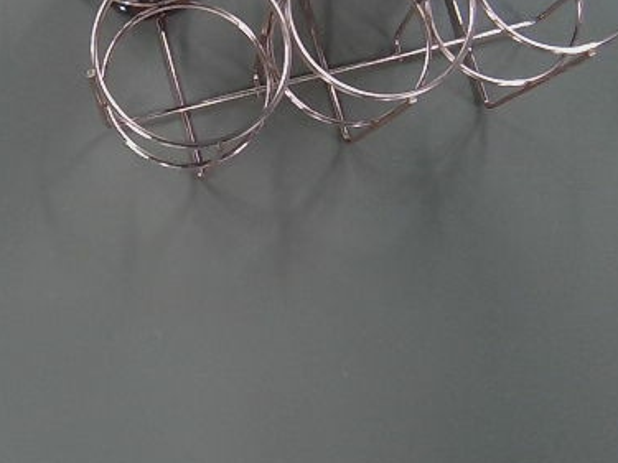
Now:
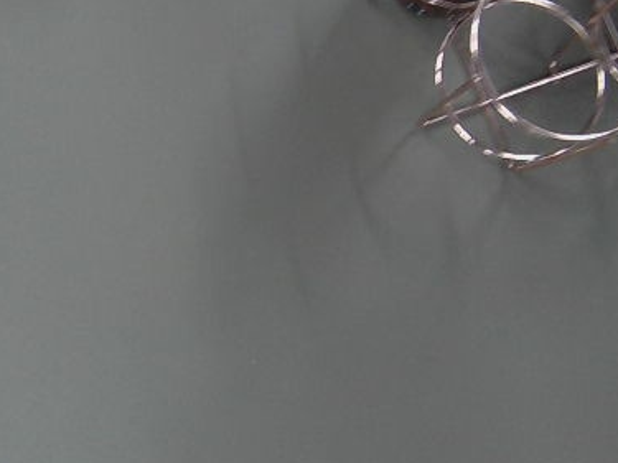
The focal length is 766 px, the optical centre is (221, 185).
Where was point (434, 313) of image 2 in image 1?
[104, 320]
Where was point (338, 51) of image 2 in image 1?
[39, 44]
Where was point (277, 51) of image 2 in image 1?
out of view
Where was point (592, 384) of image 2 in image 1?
[255, 402]
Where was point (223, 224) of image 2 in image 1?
out of view
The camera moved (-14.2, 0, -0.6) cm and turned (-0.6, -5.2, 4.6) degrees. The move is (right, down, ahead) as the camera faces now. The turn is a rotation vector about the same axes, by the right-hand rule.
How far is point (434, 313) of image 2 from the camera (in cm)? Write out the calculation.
In image 1: (104, 320)
Lens distortion: small
With the camera's turn undone = (104, 320) rotated by (0.6, 5.2, -4.6) degrees = (185, 317)
Shift in x = 185 - 434 = -249 px
Pixels from centre = 185 - 221 = -36 px
Depth = (focal length * move right - pixels from centre * move ahead) / shift = (766 * (-14.2) - (-36) * (-0.6)) / (-249) = (-10877.2 - 21.6) / (-249) = -10898.8 / (-249) = 43.8 cm
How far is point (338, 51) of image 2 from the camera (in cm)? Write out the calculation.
In image 1: (39, 44)
Lens distortion: small
With the camera's turn undone = (39, 44) rotated by (0.6, 5.2, -4.6) degrees = (100, 50)
Shift in x = 100 - 338 = -238 px
Pixels from centre = 100 - 221 = -121 px
Depth = (focal length * move right - pixels from centre * move ahead) / shift = (766 * (-14.2) - (-121) * (-0.6)) / (-238) = (-10877.2 - 72.6) / (-238) = -10949.8 / (-238) = 46.0 cm
